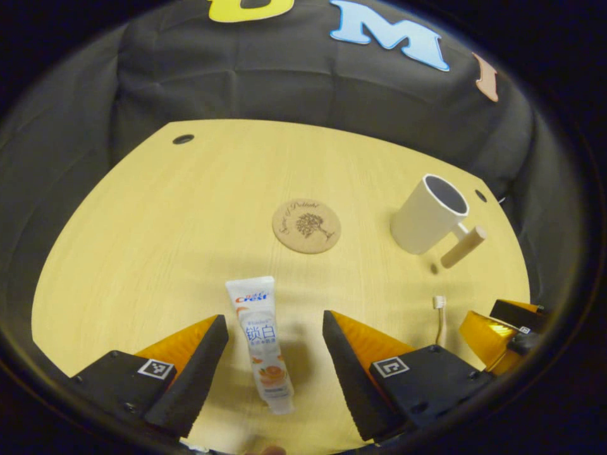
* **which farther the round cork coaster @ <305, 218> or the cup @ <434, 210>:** round cork coaster
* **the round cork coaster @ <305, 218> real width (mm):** 95
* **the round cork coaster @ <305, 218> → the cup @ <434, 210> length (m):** 0.181
